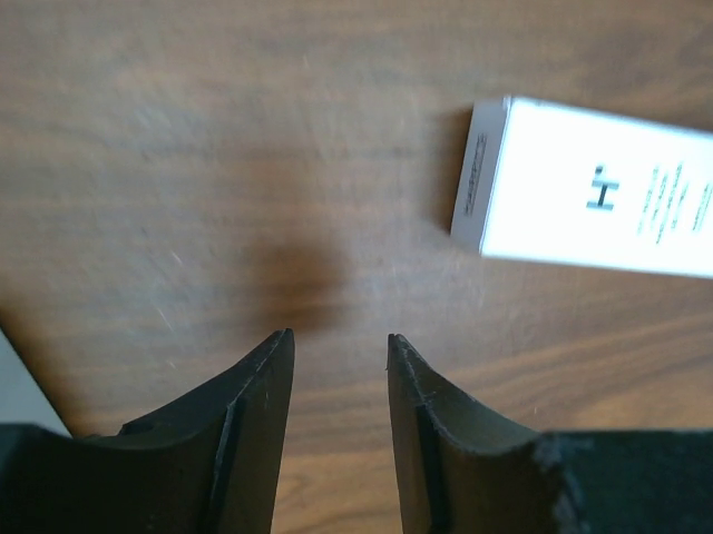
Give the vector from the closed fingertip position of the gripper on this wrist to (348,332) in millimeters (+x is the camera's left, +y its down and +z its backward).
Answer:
(-1, 3, -47)

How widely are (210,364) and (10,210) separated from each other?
9.3 centimetres

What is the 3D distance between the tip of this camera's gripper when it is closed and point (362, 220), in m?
0.058

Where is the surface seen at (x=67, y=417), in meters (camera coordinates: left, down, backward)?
(0.124, 0.062, -0.180)

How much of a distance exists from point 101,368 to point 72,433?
0.107 ft

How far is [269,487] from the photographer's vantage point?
0.107 metres

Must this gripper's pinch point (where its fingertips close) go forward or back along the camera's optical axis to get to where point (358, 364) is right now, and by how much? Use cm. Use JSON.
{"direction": "forward", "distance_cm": 5.2}

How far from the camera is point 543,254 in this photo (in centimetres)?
16.7

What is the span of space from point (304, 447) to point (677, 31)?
0.254 metres

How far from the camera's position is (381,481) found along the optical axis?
220 millimetres

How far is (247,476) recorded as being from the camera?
8.7 cm

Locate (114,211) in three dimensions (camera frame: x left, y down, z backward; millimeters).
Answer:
(95, -22, -164)

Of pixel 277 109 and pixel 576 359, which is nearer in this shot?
pixel 277 109

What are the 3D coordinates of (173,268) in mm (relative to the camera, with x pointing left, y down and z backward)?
(76, -1, -173)

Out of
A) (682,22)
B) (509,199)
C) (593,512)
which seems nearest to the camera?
(593,512)

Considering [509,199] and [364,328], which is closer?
[509,199]

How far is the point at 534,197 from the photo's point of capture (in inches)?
6.29

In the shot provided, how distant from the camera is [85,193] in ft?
0.525

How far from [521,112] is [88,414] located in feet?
0.686

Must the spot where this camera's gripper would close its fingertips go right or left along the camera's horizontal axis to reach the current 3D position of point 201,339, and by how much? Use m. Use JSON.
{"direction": "left", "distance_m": 0.061}

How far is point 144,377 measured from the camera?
0.598ft

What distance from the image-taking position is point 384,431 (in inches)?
8.38

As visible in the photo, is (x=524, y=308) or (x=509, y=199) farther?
(x=524, y=308)

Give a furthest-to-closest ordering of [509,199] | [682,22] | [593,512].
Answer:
[682,22] → [509,199] → [593,512]

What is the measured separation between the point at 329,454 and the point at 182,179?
0.142 m

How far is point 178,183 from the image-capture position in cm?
16.6

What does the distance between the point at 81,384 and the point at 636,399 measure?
0.279 metres
